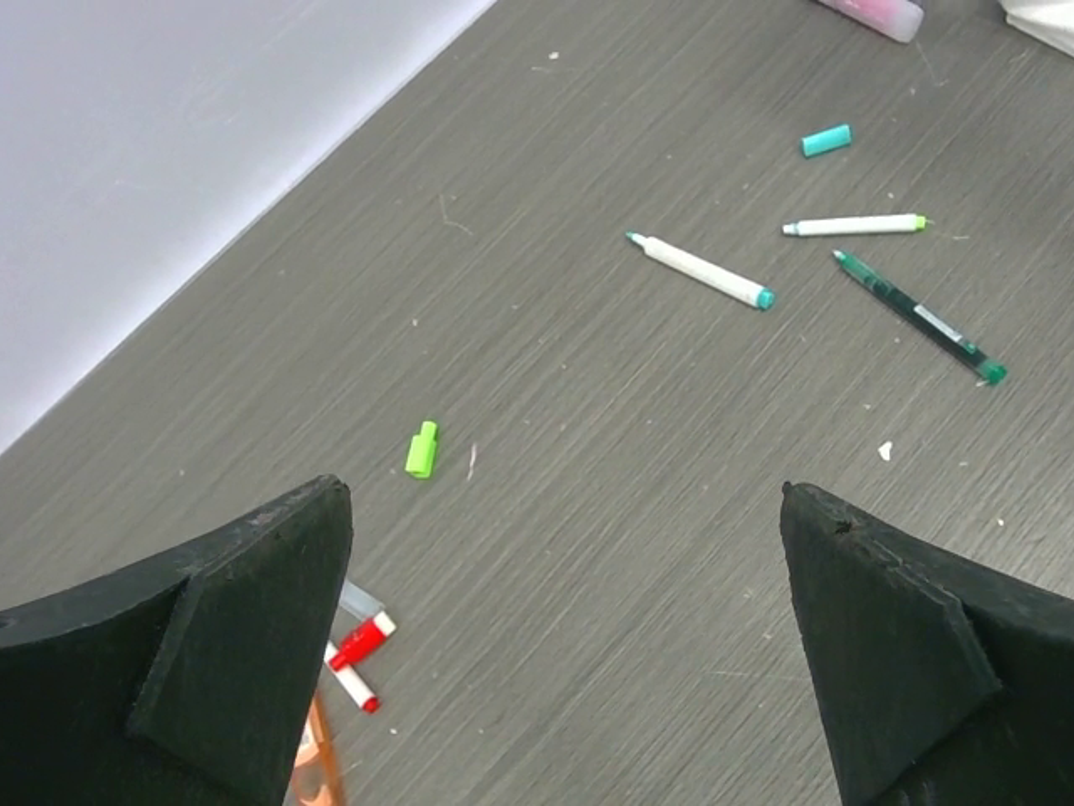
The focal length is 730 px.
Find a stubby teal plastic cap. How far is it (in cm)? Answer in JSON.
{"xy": [831, 138], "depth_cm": 46.9}
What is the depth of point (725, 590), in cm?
37.7
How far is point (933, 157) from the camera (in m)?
0.450
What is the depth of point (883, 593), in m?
0.099
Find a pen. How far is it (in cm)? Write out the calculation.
Pixel: (905, 306)
Opposite edges: (836, 250), (1000, 379)
Size in the image = sqrt((1000 - 836)**2 + (379 - 250)**2) = 209 px
True size ~ 11.8 cm
Distance from the camera = focal length * true size / size in the image = 730 * 11.8 / 209 = 41.2 cm
